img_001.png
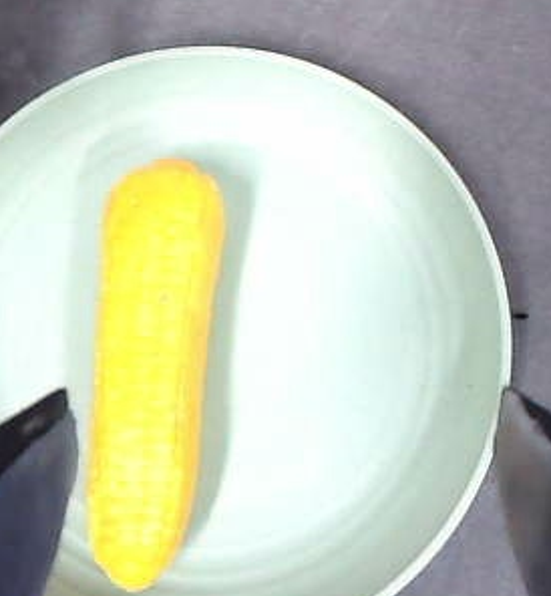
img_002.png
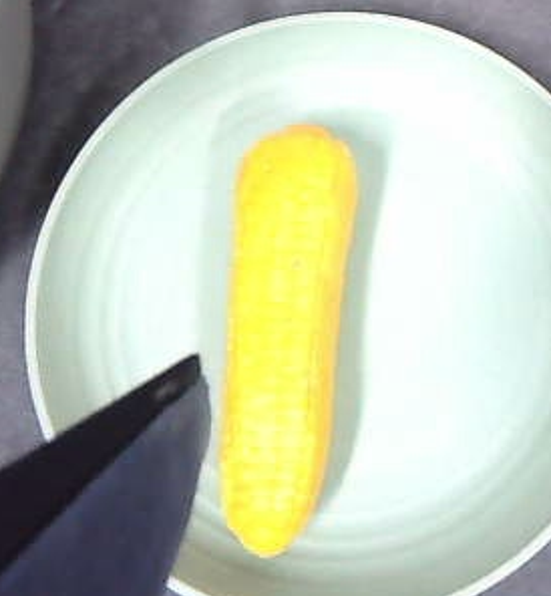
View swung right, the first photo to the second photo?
no

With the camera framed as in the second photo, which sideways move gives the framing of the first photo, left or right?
right

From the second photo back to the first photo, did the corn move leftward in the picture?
yes

